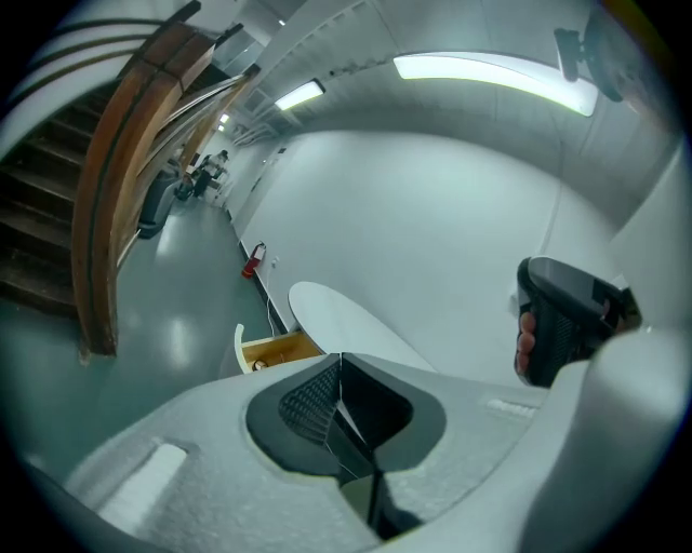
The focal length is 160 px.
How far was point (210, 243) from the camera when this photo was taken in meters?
1.991

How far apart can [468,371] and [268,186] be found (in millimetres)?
3312

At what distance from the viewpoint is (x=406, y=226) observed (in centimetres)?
101.9

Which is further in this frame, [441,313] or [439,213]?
[439,213]

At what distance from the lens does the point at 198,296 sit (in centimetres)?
116.3

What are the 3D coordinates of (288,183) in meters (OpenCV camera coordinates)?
(-0.809, -1.304, 2.065)

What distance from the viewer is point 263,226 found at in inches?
84.27

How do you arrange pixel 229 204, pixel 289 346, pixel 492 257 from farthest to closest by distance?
pixel 229 204
pixel 492 257
pixel 289 346

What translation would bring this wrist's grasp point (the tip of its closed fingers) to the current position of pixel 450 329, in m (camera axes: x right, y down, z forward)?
(0.545, 0.238, 0.638)

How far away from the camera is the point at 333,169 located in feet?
5.176

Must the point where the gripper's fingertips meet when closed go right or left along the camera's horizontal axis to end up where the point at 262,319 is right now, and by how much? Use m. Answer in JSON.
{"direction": "left", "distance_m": 0.842}

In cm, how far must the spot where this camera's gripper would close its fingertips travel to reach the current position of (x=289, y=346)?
58.4

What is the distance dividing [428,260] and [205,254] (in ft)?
8.018

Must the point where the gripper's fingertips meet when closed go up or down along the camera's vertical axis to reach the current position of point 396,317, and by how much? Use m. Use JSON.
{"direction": "down", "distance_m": 0.198}

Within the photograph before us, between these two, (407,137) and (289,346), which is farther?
(407,137)

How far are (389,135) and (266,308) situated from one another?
7.205 feet

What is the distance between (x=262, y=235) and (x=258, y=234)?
0.406ft

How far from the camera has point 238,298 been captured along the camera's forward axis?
4.985ft

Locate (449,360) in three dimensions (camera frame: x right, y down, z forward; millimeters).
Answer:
(542, 448, 709)

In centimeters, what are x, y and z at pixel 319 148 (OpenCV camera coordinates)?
(-34.7, -171.1, 186.6)

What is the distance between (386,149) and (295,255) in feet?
4.358

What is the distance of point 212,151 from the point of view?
375.0cm

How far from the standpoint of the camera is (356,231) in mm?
1231

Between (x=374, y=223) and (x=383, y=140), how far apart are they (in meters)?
0.937

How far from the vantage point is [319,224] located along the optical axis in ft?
4.866

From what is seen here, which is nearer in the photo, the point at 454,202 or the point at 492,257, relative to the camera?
the point at 492,257

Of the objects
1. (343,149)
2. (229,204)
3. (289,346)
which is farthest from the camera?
(229,204)
